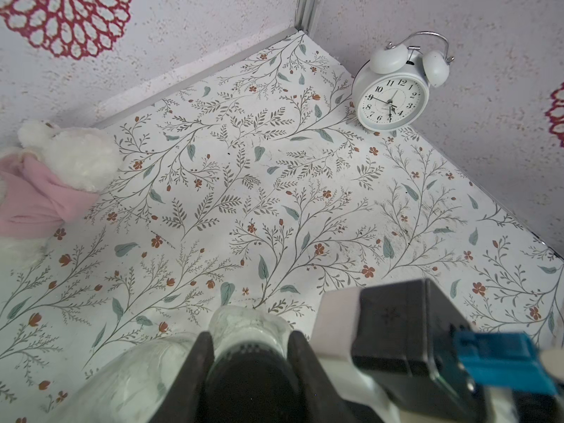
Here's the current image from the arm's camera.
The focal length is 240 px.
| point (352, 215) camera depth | 39 centimetres |
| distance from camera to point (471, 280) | 38 centimetres |
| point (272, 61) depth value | 49 centimetres |
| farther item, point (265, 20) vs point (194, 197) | point (265, 20) |
